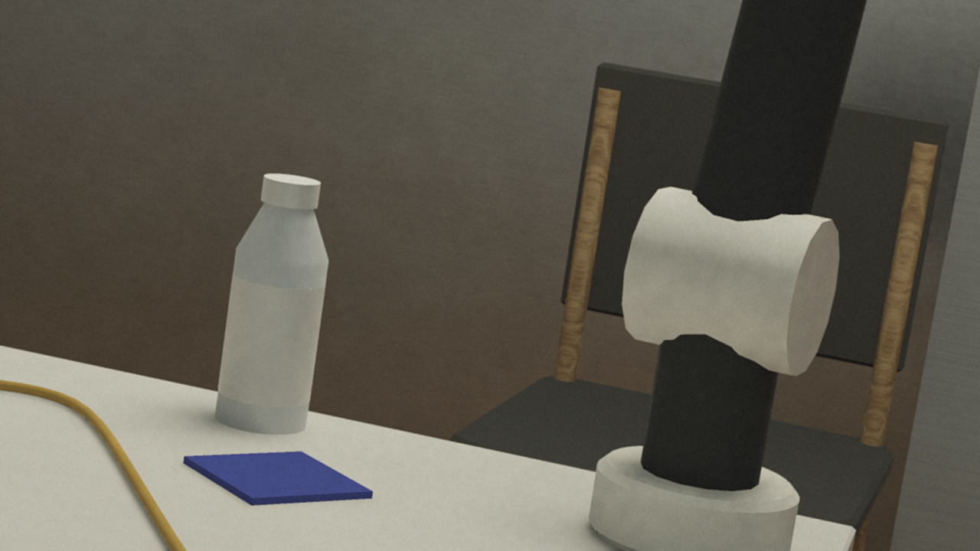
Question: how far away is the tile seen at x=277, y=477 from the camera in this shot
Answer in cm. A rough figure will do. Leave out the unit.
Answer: 106

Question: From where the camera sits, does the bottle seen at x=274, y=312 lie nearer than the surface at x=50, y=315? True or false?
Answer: True

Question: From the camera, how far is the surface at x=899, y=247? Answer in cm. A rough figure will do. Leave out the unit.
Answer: 252

